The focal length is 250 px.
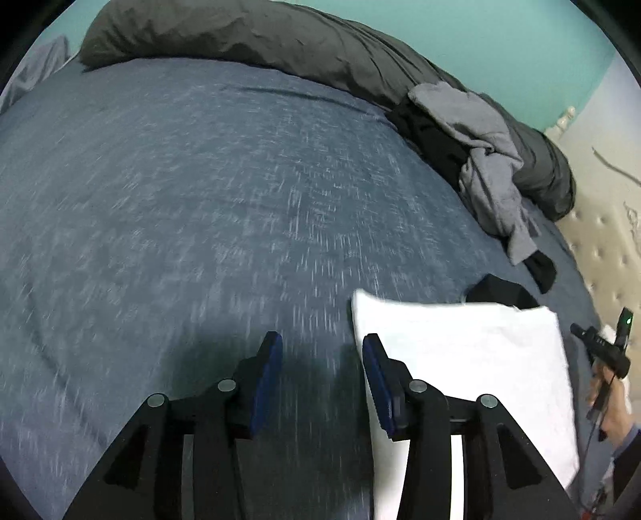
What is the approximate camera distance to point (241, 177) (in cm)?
19.4

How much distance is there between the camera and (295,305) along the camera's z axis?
0.506ft

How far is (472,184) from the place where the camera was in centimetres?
34.6

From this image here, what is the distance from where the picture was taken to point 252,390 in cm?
7.2

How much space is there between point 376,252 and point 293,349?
0.114 meters

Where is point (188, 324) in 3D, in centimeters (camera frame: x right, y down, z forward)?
(-7.3, 2.8, 12.3)

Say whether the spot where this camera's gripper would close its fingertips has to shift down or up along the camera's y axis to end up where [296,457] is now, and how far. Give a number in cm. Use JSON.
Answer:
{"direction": "down", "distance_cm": 6.4}

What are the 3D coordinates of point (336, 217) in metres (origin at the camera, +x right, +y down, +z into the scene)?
(0.014, -0.049, 0.213)

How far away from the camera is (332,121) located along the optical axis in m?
0.328

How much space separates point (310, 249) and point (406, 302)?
3.49 inches

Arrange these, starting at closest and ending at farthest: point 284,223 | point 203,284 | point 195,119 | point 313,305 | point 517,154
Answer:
1. point 203,284
2. point 313,305
3. point 284,223
4. point 195,119
5. point 517,154

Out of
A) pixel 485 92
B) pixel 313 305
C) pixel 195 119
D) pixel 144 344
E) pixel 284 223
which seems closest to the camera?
pixel 144 344

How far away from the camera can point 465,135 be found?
1.161ft

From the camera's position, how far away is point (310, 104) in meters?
0.336

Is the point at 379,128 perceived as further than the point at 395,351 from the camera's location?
Yes

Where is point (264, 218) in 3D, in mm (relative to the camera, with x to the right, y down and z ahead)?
(-42, -41, 180)

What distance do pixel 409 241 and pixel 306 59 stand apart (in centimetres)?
43.7

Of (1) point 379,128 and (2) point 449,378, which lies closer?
(2) point 449,378

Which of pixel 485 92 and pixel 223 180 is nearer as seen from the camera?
pixel 223 180

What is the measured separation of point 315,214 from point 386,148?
23.8cm

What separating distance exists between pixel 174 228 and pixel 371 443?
0.188m

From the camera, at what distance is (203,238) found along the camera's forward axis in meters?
0.153

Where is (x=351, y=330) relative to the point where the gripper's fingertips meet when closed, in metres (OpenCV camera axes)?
(0.021, 0.003, 0.029)

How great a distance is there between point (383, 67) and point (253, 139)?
0.426m

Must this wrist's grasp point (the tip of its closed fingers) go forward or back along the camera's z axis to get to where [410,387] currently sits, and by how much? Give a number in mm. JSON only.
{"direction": "back", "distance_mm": 59}

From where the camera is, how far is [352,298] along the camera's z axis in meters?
0.173

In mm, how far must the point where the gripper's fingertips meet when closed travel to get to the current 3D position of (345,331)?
32
